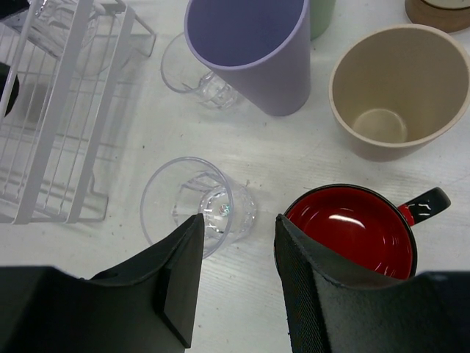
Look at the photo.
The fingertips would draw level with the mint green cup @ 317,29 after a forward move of 8.4in.
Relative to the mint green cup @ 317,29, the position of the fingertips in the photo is lower.
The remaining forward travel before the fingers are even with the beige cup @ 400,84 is 4.7in.
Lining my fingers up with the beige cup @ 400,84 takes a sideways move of 5.0in right.
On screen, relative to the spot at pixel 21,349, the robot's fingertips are higher.
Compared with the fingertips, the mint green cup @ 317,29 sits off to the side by 3.0in right.
